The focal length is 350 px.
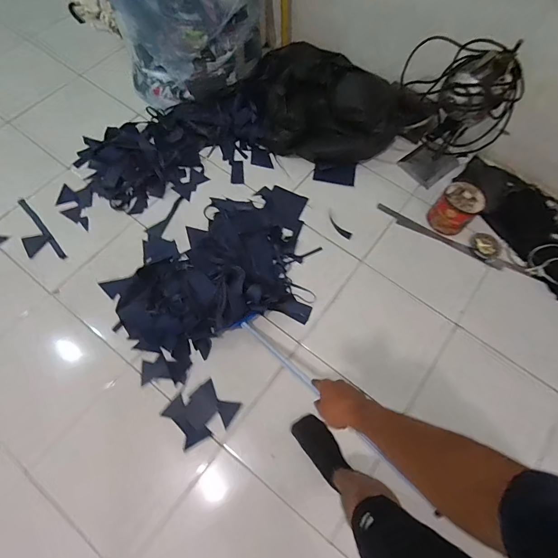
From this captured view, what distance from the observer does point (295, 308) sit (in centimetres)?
125.2

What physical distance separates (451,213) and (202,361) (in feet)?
3.40

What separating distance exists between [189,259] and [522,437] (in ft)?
4.12

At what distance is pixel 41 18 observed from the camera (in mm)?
1704

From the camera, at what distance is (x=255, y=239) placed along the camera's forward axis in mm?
1306

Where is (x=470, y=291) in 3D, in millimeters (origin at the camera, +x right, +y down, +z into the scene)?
(712, 48, 1307)

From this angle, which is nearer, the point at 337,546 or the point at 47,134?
the point at 337,546

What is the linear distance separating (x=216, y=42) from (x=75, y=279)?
1.02m

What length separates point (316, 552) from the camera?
98.7 cm

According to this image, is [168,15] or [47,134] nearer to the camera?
[168,15]

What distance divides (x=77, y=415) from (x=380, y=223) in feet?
4.09

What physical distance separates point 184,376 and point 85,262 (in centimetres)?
57.6

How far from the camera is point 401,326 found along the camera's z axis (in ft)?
4.12

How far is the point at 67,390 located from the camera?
1127 mm

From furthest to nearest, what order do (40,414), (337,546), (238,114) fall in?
(238,114)
(40,414)
(337,546)

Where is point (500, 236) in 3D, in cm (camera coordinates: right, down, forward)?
(88.3, -17.0, 140.3)

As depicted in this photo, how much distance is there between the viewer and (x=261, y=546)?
1003 mm

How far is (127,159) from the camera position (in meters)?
1.42

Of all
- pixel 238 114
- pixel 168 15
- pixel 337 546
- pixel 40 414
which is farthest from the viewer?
pixel 238 114

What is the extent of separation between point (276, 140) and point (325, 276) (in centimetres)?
63.2

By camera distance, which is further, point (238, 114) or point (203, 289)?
point (238, 114)

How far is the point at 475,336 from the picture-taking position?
4.065ft

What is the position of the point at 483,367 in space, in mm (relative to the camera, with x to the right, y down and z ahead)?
(708, 308, 1221)
